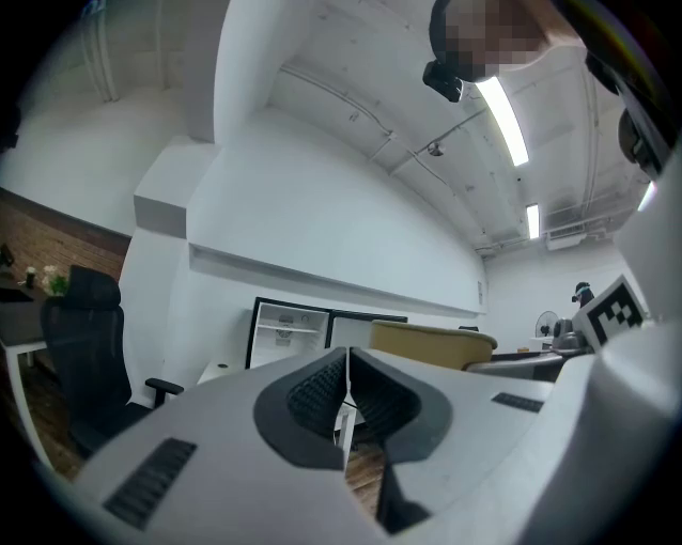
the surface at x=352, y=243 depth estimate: 1.42 m
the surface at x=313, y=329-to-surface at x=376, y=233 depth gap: 0.65 m
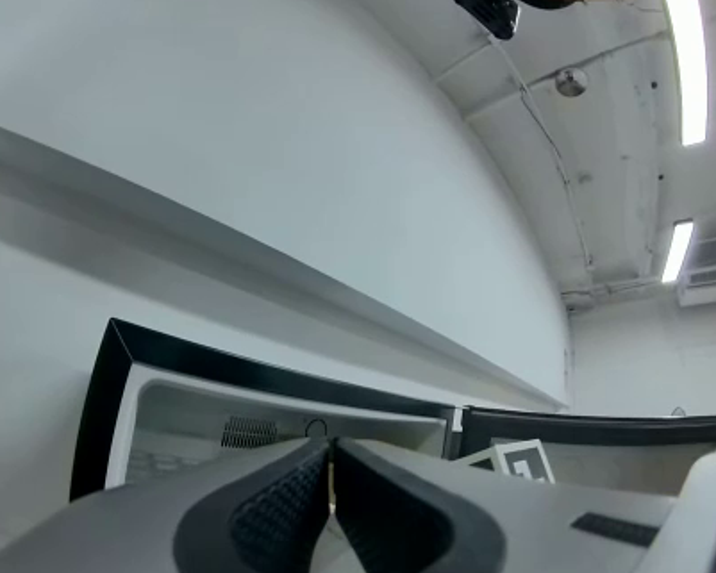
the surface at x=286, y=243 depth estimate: 0.55 m
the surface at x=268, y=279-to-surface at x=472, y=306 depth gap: 0.46 m
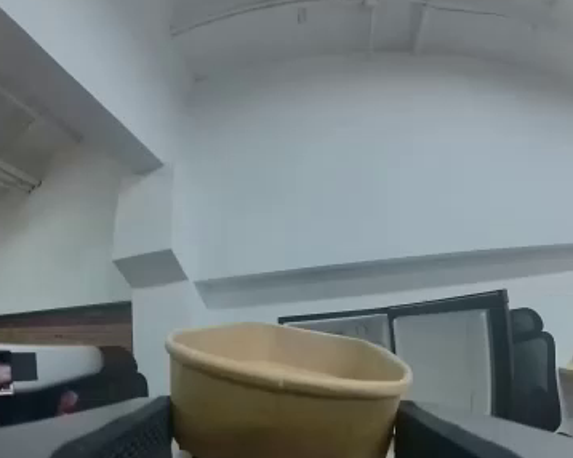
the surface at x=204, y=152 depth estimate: 1.56 m
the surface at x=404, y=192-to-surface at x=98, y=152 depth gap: 0.66 m
